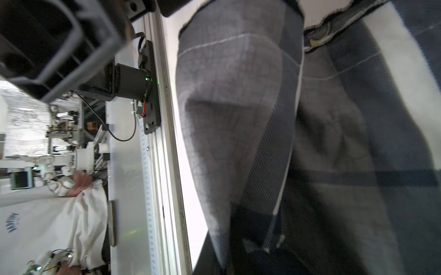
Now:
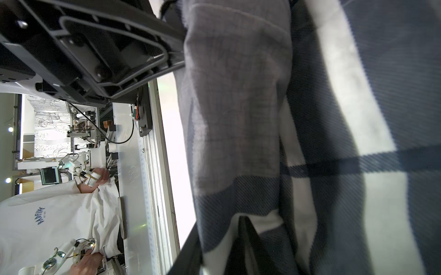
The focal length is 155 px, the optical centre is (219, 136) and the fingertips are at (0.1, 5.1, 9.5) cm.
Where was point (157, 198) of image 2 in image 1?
[163, 199]
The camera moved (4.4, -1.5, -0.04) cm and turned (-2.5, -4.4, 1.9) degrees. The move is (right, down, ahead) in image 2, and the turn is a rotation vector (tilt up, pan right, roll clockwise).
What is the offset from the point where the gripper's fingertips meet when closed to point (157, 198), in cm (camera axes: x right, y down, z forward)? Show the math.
Match in image 1: (163, 199)
Lens distortion: small
Without the rotation = (163, 199) rotated by (2.5, 4.4, -1.9) degrees = (179, 191)
Parallax in x = 179 - 157 = 22 px
Pixels from centre = 179 - 219 = -40 px
Depth = (focal length · move right - pixels from centre · move ahead) / parallax = (155 · 4.4 - (-40) · (-0.04)) / 22 = (682 - 1.6) / 22 = 680.4 / 22 = 30.9 cm
Right of the camera ≈ -12.5 cm
Down from the camera ≈ 11.7 cm
Offset = (right, down, depth) - fingertips = (-12.5, 11.7, 30.9) - (0.1, 5.1, 9.5) = (-12.6, 6.6, 21.4) cm
Would the fingertips close on that exact spot? no
